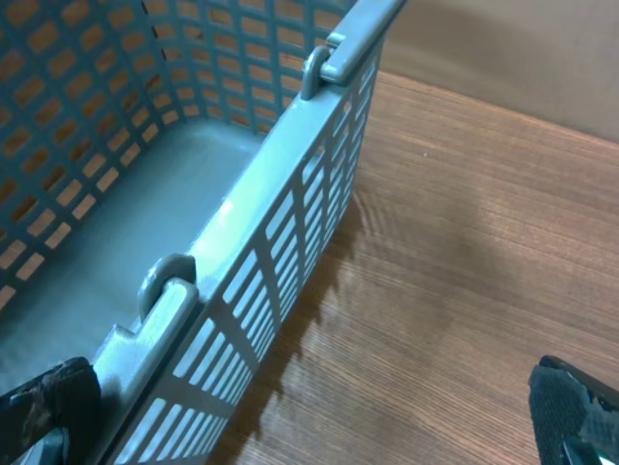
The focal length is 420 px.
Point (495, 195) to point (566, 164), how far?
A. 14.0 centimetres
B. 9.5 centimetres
B
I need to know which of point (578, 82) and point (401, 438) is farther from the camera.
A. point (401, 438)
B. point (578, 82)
B
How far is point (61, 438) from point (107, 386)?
1.4 centimetres
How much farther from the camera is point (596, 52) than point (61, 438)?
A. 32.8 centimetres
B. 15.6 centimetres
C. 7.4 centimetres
A
